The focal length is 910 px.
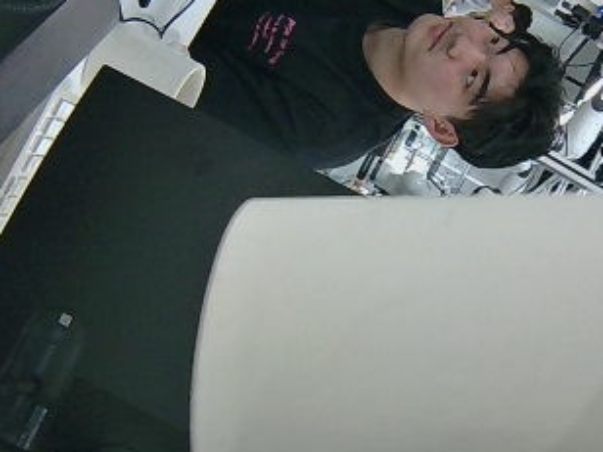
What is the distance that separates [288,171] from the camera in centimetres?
66.3

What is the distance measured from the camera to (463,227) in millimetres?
123

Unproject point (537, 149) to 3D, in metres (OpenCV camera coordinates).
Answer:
(0.346, -0.114, 1.322)

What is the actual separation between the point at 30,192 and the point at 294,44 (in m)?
0.714

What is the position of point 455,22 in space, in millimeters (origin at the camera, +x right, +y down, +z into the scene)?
(214, -282, 1275)

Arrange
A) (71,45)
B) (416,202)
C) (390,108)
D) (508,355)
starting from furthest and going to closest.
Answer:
(390,108)
(71,45)
(416,202)
(508,355)

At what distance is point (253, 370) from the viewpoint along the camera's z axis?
124 millimetres

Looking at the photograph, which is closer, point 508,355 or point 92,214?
point 508,355

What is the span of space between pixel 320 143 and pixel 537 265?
1.244m

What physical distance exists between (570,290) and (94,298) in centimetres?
58.1

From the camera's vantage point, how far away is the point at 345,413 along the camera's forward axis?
0.118 m

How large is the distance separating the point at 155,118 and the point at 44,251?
123 millimetres

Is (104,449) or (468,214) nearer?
(468,214)

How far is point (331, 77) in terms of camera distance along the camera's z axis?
4.389 ft

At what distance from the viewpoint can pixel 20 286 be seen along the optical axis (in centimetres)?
67.0

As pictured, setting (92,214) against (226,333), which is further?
(92,214)

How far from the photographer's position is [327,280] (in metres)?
0.123

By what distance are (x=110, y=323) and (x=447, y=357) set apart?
22.34 inches

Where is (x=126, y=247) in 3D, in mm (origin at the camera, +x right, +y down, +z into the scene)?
(-122, 16, 666)

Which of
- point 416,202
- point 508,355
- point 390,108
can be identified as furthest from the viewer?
point 390,108

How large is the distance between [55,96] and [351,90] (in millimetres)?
582

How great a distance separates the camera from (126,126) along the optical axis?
2.245 ft

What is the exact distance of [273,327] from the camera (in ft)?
0.407
